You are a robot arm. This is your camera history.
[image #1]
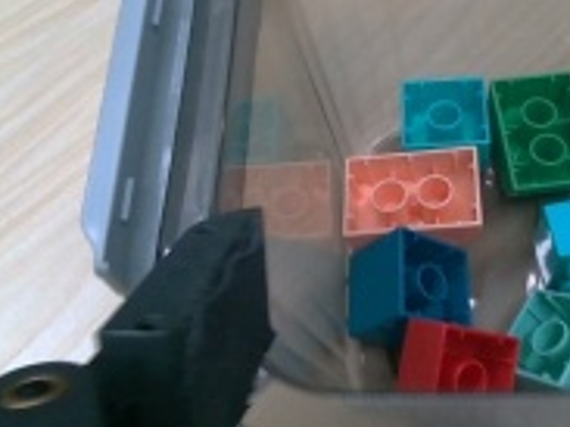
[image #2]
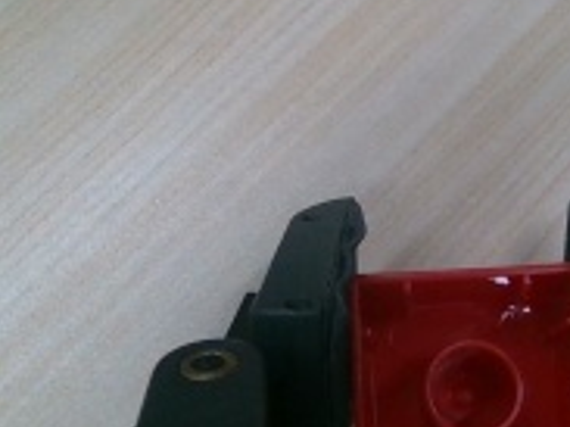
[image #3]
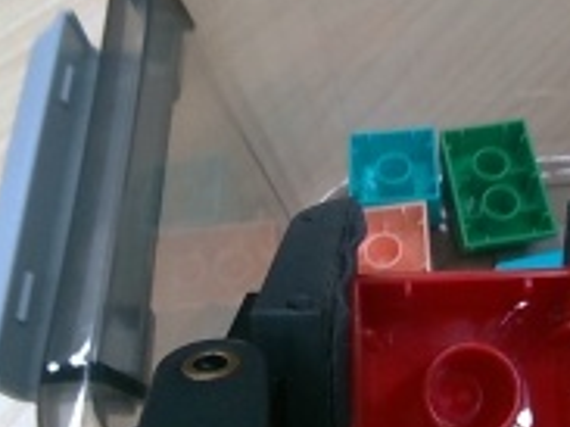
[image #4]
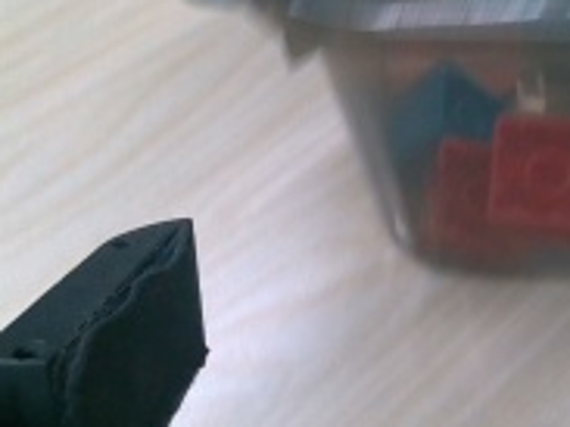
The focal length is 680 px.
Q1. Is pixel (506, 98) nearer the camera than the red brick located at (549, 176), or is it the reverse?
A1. pixel (506, 98)

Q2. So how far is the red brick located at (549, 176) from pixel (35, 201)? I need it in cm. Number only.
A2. 20

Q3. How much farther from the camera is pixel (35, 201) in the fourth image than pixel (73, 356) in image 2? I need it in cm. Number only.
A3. 15

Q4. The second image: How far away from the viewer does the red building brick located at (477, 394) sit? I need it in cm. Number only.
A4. 8

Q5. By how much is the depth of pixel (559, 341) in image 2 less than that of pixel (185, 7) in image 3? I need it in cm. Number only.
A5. 9

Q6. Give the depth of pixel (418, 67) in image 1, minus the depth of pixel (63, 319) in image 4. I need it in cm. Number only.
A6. 22

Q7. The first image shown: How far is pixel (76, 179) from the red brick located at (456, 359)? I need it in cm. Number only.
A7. 18

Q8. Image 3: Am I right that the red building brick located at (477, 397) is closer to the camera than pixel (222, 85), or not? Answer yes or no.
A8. yes

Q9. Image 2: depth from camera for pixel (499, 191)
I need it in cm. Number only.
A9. 12

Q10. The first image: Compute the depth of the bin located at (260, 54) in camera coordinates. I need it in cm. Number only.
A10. 17

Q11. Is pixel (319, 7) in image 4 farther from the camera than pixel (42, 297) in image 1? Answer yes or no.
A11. no

